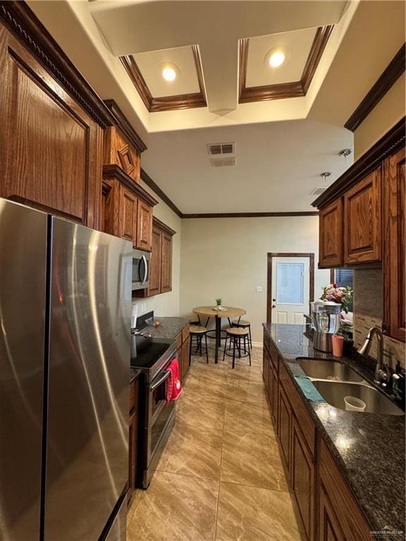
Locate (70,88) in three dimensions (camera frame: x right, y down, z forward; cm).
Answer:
(-61, -84, 104)

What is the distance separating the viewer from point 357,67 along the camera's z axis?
146 centimetres

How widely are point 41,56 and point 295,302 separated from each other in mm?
5228

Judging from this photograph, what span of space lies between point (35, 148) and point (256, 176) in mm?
2905

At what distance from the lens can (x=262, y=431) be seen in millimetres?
2365

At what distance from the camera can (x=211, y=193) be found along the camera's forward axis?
3.97 m

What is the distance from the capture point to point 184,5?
3.91 feet

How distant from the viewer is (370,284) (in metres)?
1.87

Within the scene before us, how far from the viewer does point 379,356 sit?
4.89 feet

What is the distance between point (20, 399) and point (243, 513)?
180cm

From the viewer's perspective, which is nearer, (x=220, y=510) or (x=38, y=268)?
(x=38, y=268)

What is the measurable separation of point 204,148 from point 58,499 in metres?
2.79

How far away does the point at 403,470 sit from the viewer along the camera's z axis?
32.8 inches

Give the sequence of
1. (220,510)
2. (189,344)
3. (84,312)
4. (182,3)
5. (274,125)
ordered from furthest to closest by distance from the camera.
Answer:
(189,344)
(274,125)
(220,510)
(182,3)
(84,312)

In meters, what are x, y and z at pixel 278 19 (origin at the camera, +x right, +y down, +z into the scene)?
(0.42, -1.38, 1.24)

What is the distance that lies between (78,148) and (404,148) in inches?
63.5

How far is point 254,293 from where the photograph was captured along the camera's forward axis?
521 cm

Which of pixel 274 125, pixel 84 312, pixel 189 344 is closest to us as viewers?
pixel 84 312

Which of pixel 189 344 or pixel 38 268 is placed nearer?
pixel 38 268

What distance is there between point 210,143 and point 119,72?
3.34ft

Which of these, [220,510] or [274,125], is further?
[274,125]

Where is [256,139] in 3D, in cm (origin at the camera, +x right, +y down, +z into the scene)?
(54, -134, 230)

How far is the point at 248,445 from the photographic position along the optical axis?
2174 millimetres
